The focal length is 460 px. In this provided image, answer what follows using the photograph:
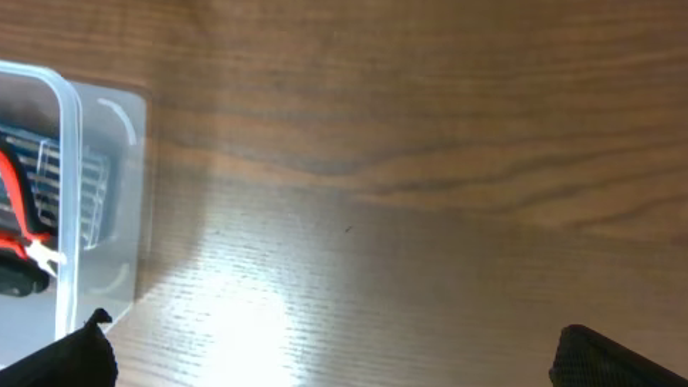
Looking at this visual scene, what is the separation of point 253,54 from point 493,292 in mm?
229

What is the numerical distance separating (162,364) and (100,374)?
0.297 meters

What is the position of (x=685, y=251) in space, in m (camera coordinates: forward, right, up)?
(0.302, 0.220, -0.037)

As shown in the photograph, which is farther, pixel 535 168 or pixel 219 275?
pixel 219 275

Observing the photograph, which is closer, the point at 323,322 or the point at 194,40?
the point at 194,40

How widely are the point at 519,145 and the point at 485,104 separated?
3.5cm

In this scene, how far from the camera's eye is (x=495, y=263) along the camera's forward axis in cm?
31.6

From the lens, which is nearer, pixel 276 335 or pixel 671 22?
pixel 671 22

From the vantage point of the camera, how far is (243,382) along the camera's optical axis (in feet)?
1.150

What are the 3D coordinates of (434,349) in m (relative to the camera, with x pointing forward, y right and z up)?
(0.330, 0.064, -0.111)

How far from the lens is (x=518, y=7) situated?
0.286 metres

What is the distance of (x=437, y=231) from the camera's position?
31.5cm

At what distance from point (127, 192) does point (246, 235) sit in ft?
0.306

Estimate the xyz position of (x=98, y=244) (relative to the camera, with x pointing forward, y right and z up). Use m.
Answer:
(0.338, -0.184, -0.038)

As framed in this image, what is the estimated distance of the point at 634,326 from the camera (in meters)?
0.314

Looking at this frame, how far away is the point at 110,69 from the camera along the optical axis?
31.7 centimetres

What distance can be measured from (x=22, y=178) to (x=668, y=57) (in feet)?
1.400

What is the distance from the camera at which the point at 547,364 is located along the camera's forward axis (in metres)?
0.324

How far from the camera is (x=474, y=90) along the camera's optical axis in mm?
297

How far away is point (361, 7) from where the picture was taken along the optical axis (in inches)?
11.60

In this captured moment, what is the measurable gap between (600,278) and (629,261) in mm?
21
